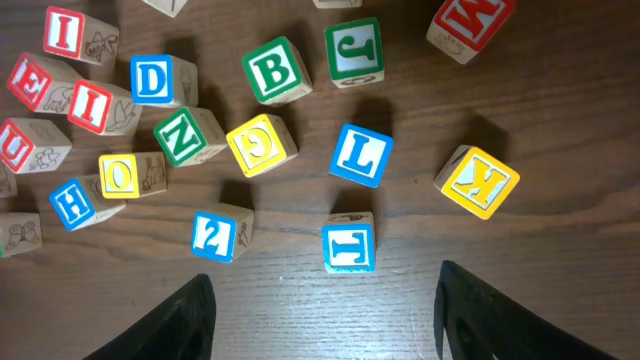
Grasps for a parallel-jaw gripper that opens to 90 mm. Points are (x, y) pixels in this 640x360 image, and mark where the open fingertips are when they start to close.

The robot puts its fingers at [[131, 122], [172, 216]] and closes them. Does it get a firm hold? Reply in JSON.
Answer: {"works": false, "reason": "blocked"}

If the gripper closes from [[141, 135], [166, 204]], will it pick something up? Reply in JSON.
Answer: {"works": true}

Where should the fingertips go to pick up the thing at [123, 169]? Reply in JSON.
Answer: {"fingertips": [[141, 202], [142, 140]]}

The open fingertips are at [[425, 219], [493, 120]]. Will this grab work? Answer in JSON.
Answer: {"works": true}

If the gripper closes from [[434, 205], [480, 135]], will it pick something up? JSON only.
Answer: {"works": true}

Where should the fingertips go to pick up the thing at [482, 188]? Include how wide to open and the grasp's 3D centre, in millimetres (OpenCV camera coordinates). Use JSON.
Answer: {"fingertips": [[431, 154], [506, 203]], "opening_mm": 53, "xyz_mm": [92, 0, 196]}

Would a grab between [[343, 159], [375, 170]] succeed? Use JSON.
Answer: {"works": false, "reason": "too_narrow"}

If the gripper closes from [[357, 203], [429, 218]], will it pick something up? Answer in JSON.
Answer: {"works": false, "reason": "misses"}

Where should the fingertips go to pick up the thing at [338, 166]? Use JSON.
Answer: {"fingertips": [[324, 140], [402, 167]]}

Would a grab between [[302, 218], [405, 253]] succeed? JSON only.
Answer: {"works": true}

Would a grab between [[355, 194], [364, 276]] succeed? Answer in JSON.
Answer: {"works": true}

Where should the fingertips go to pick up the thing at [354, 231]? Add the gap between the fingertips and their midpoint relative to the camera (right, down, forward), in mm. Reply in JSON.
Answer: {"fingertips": [[313, 237], [392, 235]], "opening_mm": 52, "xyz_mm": [23, 39, 215]}

